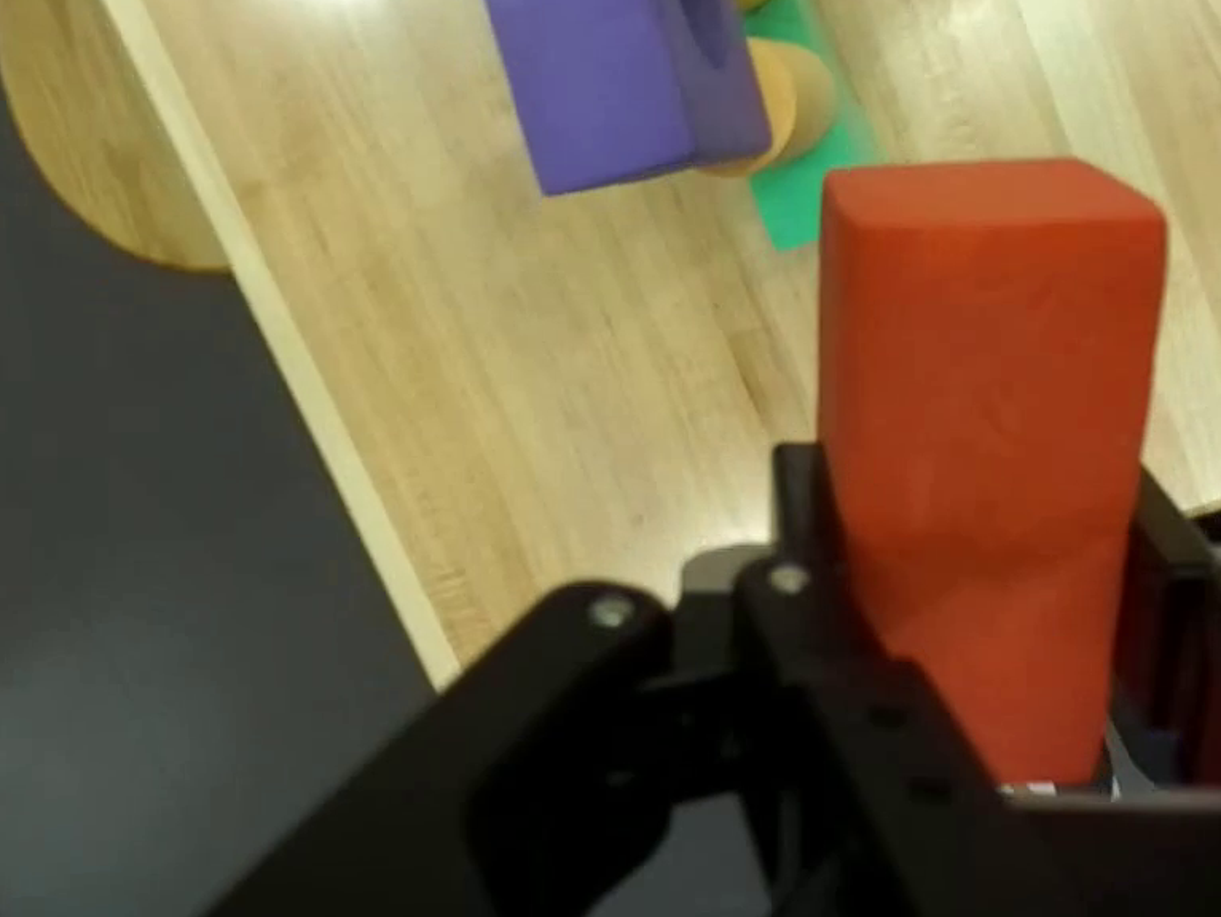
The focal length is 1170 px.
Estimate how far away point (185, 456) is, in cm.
181.4
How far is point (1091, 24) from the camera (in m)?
0.431
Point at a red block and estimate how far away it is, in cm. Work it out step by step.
Location: (985, 361)
Edge pixels: (829, 469), (1138, 472)
Size in pixels = √((1138 − 829)² + (472 − 469)²) = 309 px
Real size ≈ 3.6 cm
Depth = focal length × real size / size in pixels = 1170 × 3.6 / 309 = 13.6 cm
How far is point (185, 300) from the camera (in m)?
1.748
